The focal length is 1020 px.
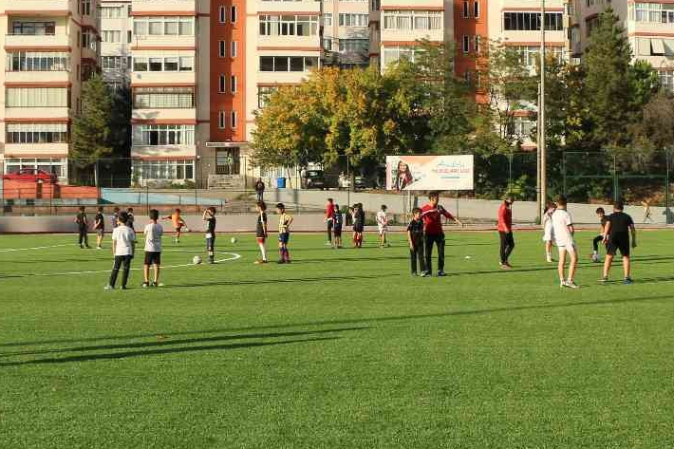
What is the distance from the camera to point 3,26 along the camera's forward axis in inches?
3211

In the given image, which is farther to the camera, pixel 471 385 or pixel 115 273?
pixel 115 273

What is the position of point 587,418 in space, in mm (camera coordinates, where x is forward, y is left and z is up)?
(8819, -2177, -1691)

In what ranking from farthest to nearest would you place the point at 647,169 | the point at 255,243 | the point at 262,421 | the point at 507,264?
1. the point at 647,169
2. the point at 255,243
3. the point at 507,264
4. the point at 262,421

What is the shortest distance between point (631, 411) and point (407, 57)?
65.4m

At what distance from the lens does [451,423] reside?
8.74 metres

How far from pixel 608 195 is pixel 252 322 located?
142ft

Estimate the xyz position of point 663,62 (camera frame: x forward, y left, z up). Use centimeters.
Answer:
(7167, -2373, 1181)

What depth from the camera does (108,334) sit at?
48.7ft

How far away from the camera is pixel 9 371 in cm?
1198

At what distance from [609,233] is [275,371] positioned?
11.4 meters

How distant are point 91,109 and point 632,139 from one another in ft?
130

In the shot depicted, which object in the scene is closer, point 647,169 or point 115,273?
point 115,273

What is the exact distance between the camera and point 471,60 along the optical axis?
248 feet

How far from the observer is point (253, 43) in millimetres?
78673

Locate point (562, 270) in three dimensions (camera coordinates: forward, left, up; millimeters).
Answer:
(20858, -4661, -957)

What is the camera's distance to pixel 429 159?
54.3 m

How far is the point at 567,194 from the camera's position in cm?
5534

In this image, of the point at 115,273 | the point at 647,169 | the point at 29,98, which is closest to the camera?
the point at 115,273

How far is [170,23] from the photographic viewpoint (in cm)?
7811

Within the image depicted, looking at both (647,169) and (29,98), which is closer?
(647,169)

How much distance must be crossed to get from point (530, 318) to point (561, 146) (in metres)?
49.5

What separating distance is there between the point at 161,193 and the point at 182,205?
426cm
